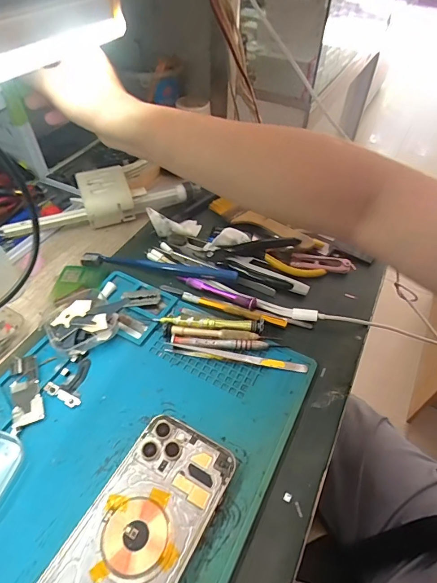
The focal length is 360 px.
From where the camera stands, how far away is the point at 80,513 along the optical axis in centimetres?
25.8

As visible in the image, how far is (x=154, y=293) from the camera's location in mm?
394

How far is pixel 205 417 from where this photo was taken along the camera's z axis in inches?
12.11

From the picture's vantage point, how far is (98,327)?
13.52 inches

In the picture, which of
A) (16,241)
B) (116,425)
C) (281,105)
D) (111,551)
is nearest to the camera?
(111,551)

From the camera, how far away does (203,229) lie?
0.48 metres

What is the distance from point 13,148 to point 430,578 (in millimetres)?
747

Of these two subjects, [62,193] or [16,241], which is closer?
[16,241]

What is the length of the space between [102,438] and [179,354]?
0.321 feet

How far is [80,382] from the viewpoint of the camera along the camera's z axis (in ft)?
1.07

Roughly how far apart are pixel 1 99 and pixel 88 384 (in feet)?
1.23

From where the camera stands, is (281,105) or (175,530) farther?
(281,105)

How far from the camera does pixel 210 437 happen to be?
295mm

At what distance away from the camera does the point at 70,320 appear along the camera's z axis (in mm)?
347

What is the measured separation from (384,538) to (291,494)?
29.9 centimetres

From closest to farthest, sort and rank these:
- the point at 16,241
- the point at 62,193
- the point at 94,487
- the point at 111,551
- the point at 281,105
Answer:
the point at 111,551
the point at 94,487
the point at 16,241
the point at 62,193
the point at 281,105

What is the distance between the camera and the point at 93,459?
0.28 m

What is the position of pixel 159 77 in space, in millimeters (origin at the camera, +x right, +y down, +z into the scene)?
(-85, -305, 510)

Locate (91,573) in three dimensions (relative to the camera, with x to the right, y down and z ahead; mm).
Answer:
(-82, 181, 230)

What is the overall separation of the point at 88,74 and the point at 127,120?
64 mm

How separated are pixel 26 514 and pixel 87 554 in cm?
5.7

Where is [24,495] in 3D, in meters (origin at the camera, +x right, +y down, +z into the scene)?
(-0.144, 0.151, 0.266)

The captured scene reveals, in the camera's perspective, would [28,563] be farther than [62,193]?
No
